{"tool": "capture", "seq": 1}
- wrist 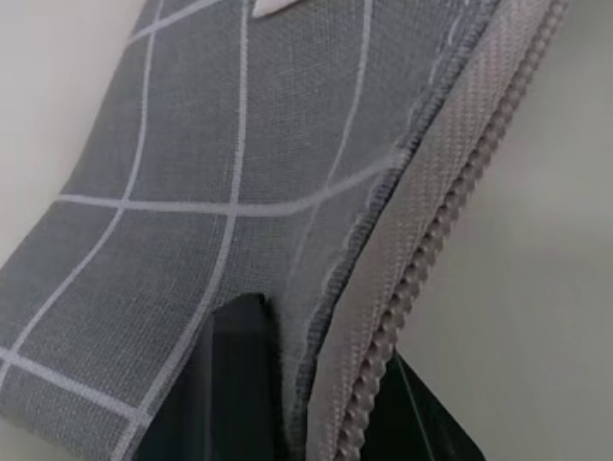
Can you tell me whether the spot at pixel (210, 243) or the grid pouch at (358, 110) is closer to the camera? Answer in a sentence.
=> Of the spot at pixel (210, 243) and the grid pouch at (358, 110), the one in front from the camera's view is the grid pouch at (358, 110).
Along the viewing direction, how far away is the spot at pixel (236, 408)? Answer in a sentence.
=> The spot at pixel (236, 408) has a depth from the camera of 0.06 m.
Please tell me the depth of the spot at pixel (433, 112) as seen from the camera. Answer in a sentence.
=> From the viewpoint of this photo, the spot at pixel (433, 112) is 0.07 m away.
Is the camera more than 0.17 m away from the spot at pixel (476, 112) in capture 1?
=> No
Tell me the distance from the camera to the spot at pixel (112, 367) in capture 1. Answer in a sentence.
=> Looking through the camera, the spot at pixel (112, 367) in capture 1 is about 0.11 m away.
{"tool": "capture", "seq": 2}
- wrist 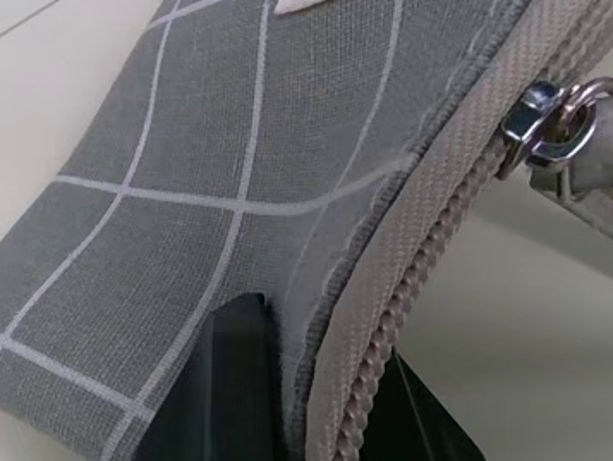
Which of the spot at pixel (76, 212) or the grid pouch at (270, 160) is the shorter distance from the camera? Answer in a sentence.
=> Between the spot at pixel (76, 212) and the grid pouch at (270, 160), the one more in the foreground is the grid pouch at (270, 160).
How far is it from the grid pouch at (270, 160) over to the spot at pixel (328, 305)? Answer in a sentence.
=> The distance of the grid pouch at (270, 160) from the spot at pixel (328, 305) is about 0.05 m.
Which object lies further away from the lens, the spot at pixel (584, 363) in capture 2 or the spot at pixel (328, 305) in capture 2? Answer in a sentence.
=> From the camera's viewpoint, the farther of the spot at pixel (584, 363) in capture 2 and the spot at pixel (328, 305) in capture 2 is the spot at pixel (584, 363) in capture 2.
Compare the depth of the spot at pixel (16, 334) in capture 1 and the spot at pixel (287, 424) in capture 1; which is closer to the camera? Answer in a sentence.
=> Between the spot at pixel (16, 334) in capture 1 and the spot at pixel (287, 424) in capture 1, the one closer to the camera is the spot at pixel (287, 424) in capture 1.
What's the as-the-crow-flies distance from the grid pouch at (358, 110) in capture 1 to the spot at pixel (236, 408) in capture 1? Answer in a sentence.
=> Going straight from the grid pouch at (358, 110) in capture 1 to the spot at pixel (236, 408) in capture 1 covers 0.05 m.
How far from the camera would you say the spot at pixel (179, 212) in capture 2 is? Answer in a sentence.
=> The distance between the lens and the spot at pixel (179, 212) in capture 2 is 0.12 m.
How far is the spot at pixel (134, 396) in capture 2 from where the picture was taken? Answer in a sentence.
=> The distance from the camera to the spot at pixel (134, 396) in capture 2 comes out to 0.11 m.
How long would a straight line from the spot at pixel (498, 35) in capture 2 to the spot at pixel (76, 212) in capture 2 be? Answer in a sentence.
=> The distance separating the spot at pixel (498, 35) in capture 2 and the spot at pixel (76, 212) in capture 2 is roughly 0.10 m.
